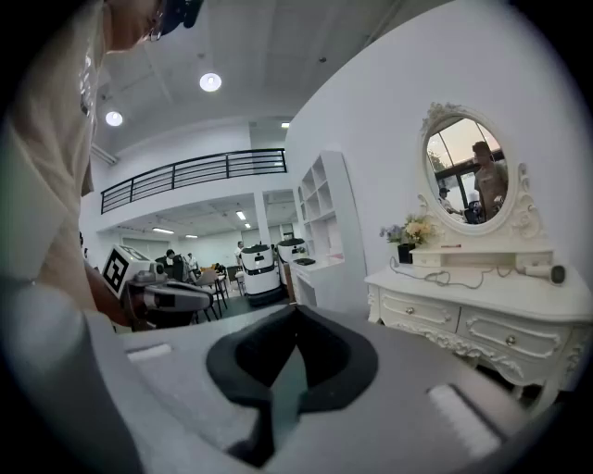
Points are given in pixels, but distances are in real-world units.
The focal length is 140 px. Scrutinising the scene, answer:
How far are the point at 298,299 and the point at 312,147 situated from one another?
2.65 meters

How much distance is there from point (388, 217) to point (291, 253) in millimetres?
1992

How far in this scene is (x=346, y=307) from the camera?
1.48 meters

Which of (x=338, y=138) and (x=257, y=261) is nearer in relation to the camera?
(x=338, y=138)

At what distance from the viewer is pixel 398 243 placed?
1.07m

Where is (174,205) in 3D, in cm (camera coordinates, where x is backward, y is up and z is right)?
(-292.2, 81.1, -318.0)

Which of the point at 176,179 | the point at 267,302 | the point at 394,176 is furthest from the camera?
the point at 176,179

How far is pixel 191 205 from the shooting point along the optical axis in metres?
3.23

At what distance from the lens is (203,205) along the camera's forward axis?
3484 millimetres

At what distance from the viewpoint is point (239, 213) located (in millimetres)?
4523

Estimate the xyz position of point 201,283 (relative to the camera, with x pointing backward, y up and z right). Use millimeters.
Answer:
(-2409, -956, -1905)

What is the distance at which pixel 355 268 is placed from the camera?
1.51m

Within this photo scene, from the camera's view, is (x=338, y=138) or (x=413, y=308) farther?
(x=338, y=138)

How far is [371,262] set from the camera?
4.765ft

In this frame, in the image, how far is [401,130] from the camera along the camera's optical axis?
79.7 centimetres

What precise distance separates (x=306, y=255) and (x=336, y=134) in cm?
187.5

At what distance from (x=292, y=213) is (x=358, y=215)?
3.58 m
